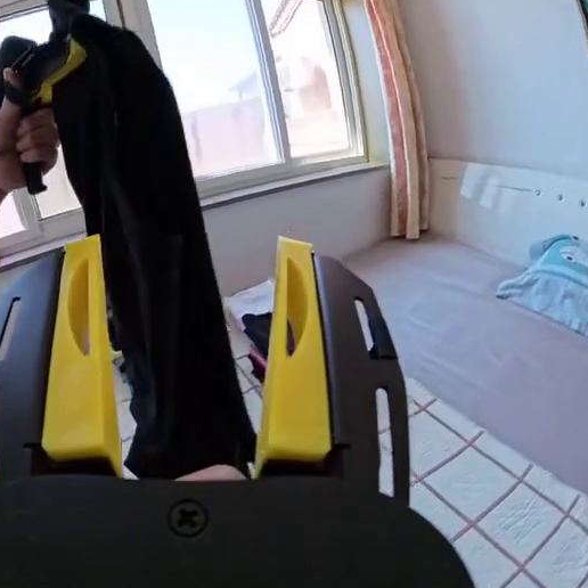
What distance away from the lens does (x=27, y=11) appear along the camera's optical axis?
76.0 cm

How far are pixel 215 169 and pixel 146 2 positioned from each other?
1.01 meters

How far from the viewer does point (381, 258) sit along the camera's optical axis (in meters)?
1.93

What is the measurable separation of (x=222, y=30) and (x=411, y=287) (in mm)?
1717

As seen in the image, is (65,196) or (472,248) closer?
(65,196)

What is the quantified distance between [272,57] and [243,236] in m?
1.15

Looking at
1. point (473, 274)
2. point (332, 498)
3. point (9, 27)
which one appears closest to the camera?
point (332, 498)

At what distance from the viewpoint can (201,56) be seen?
1392 mm

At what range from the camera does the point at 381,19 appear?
158.0 cm

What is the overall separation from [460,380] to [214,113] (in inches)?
65.29

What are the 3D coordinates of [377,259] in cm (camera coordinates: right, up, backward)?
(50.4, 19.8, -191.6)

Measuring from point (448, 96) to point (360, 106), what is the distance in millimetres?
629

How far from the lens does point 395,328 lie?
1268mm

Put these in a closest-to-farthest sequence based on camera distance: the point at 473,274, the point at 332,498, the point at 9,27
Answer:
the point at 332,498 → the point at 9,27 → the point at 473,274

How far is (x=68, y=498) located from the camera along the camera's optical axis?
0.04m

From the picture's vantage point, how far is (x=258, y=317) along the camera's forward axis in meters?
0.97

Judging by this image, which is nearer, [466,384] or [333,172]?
[466,384]

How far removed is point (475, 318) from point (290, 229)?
98.1 centimetres

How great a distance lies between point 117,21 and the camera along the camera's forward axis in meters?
1.05

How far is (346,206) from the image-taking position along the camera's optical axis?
74.54 inches

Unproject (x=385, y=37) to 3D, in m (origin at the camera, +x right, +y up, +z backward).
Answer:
(0.697, 1.541, -1.623)

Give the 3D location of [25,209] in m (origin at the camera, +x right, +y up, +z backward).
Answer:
(-1.144, 0.377, -1.015)
